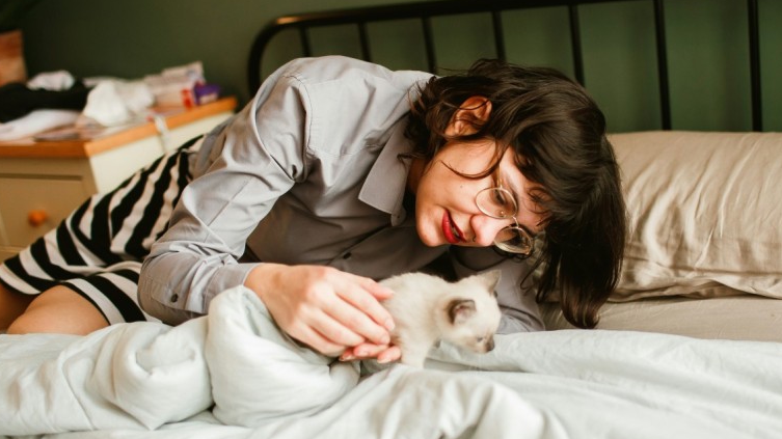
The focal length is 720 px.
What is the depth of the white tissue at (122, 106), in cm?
221.9
